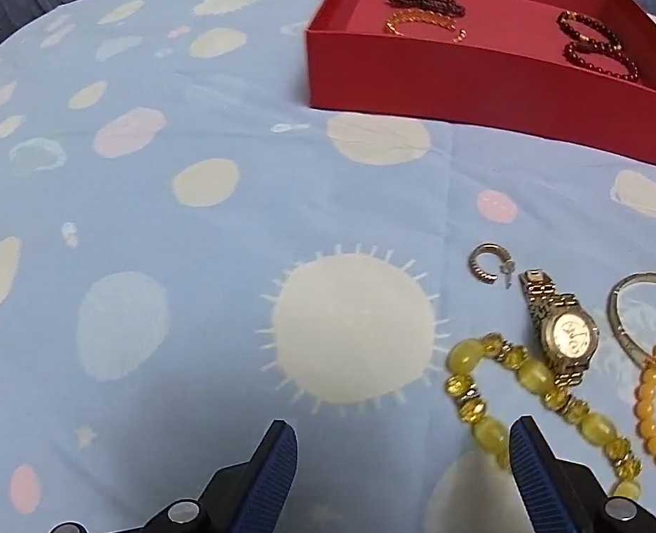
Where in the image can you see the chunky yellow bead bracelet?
(531, 403)

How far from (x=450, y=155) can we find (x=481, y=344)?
0.339 feet

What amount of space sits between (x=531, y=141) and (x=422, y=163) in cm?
6.7

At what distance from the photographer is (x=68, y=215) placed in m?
0.203

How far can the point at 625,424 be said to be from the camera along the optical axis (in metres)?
0.127

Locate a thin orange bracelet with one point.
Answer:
(424, 18)

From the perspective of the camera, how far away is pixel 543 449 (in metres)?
0.088

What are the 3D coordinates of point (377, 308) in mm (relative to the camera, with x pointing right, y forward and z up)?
(18, 162, -16)

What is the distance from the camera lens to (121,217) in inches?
7.80

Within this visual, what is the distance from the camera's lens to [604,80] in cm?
17.2

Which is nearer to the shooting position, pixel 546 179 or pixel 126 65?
pixel 546 179

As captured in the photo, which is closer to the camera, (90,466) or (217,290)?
(90,466)

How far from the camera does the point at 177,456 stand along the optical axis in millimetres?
135

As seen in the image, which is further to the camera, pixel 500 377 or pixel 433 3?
pixel 433 3

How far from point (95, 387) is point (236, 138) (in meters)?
0.141

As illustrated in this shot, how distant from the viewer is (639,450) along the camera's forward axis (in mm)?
120

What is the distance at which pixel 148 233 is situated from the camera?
0.191 metres

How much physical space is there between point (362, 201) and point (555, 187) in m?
0.097

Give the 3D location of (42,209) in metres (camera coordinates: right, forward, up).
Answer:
(-0.165, 0.209, 0.036)
